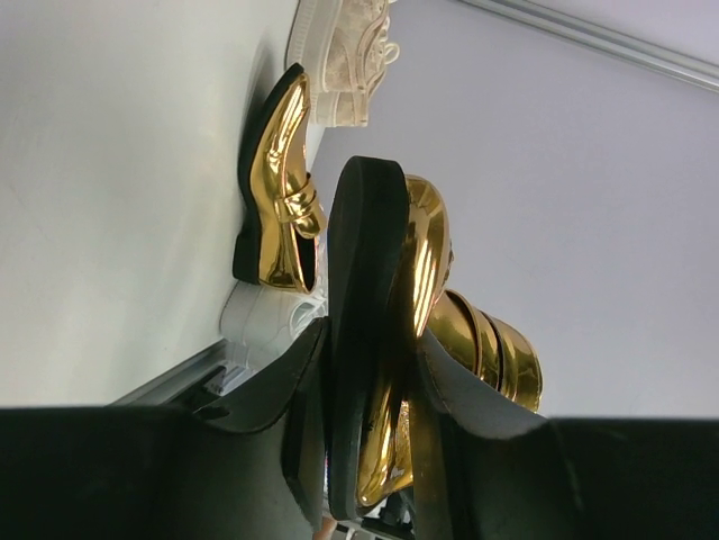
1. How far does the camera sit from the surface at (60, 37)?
8.2 inches
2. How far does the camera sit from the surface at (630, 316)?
32.4 inches
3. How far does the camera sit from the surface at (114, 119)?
10.3 inches
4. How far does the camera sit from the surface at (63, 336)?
11.4 inches
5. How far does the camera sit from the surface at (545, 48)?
31.6 inches
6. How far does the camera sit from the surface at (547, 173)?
32.1 inches
